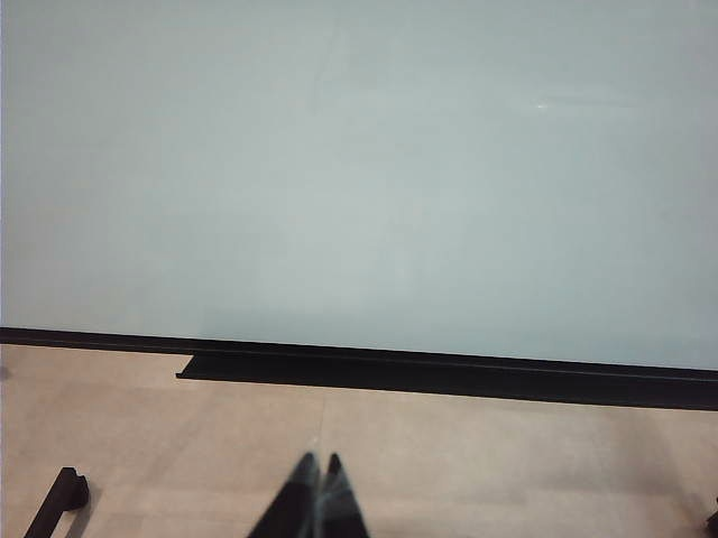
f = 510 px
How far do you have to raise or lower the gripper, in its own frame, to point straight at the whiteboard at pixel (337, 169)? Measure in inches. 3.0 down
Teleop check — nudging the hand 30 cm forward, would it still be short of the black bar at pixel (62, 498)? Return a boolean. false
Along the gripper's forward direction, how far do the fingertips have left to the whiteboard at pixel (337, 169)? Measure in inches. 16.5
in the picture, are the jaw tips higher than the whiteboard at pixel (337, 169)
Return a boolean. false
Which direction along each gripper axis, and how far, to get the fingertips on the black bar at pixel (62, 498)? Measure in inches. 9.2 to the left, 10.8 down, 7.8 forward
